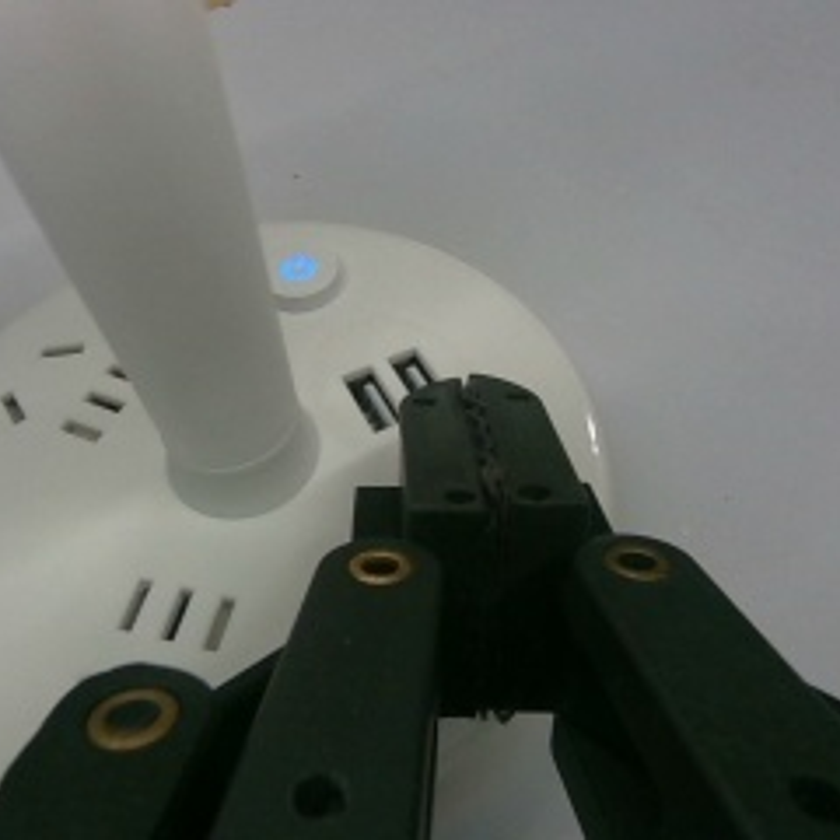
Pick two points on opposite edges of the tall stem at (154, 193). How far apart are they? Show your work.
Actual size ≈ 1.8 cm
Edges: (56, 250), (235, 147)
Size in pixels = sqrt((235 - 56)^2 + (250 - 147)^2) = 207 px
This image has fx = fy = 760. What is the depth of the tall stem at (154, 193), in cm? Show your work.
Depth = focal length * actual size / size in pixels = 760 * 1.8 / 207 = 6.6 cm
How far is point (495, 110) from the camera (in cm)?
22.0
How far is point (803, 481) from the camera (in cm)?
14.4
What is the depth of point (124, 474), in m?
0.119
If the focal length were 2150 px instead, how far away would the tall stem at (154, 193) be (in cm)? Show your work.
Depth = focal length * actual size / size in pixels = 2150 * 1.8 / 207 = 18.7 cm
